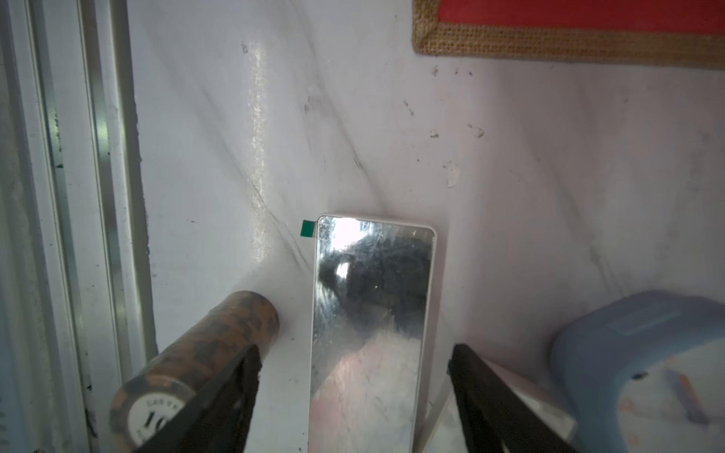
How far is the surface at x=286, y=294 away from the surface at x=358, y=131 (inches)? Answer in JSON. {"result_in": 3.9}
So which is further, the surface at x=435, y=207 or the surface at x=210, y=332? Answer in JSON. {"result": "surface at x=435, y=207"}
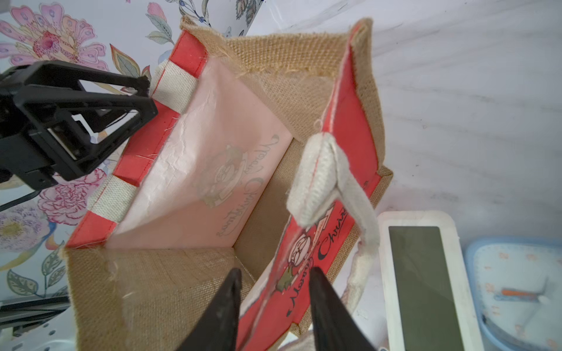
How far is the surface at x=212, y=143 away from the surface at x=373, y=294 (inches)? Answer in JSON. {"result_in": 10.6}
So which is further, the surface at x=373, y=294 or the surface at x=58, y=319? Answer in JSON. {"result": "surface at x=58, y=319"}
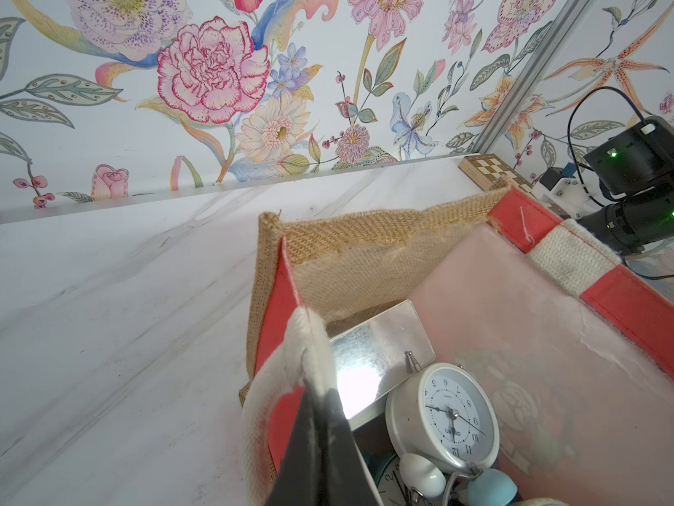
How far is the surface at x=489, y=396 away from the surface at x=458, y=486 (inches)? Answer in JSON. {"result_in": 2.8}
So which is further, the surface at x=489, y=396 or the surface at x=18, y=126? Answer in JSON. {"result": "surface at x=18, y=126"}
